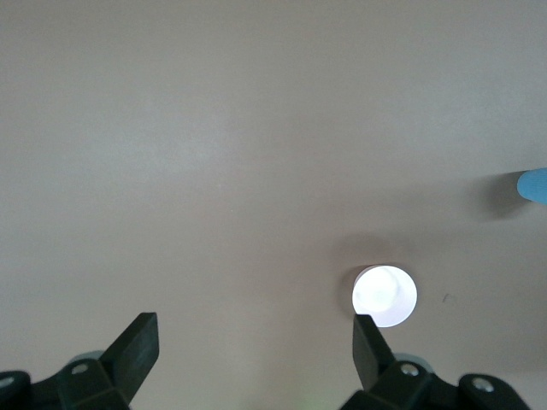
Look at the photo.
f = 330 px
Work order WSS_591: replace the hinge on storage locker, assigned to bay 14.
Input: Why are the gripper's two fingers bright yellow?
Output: The gripper's fingers are not yellow; they are black.
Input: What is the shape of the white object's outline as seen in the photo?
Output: The white object has a round outline.
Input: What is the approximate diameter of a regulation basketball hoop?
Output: A regulation basketball hoop is approximately 46 centimetres, or 18 inches, in diameter.
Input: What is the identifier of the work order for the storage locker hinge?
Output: The work order identifier is WSS_591.
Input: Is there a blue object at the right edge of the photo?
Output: Yes, there is.
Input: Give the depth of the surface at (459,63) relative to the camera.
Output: about 58.8 centimeters
